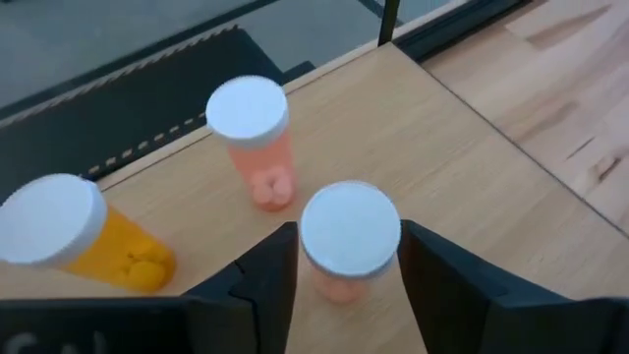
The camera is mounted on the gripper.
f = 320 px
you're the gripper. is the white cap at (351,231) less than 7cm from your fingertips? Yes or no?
Yes.
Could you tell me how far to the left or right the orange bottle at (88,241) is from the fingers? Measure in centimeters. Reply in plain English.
To be in line with the orange bottle at (88,241), the fingertips should slide 7.3cm left.
